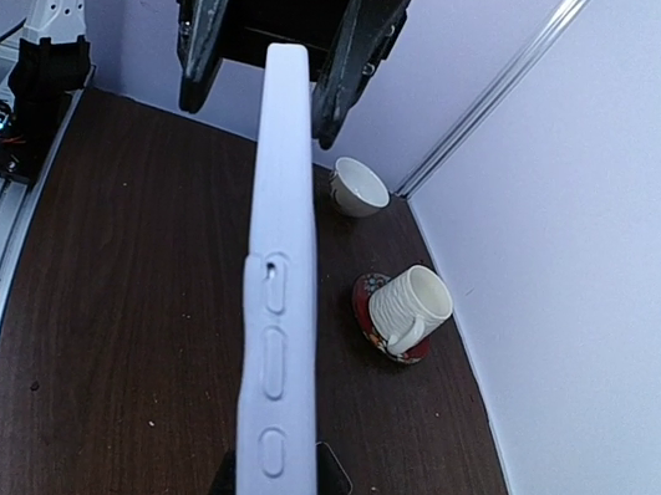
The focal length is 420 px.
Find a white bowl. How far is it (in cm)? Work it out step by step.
Position in the image: (360, 194)
Opposite edges: (341, 157), (370, 214)
Apparent size = sqrt((370 - 341)^2 + (214 - 157)^2) = 64 px
Actual size: about 11.6 cm
Distance = focal length * actual size / apparent size = 420 * 11.6 / 64 = 76.1 cm
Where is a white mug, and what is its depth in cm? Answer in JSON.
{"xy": [412, 304], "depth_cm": 54.1}
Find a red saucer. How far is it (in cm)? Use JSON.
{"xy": [367, 284], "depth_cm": 63.5}
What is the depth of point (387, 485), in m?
0.440
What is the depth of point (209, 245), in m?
0.541
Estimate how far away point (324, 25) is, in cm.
17.3
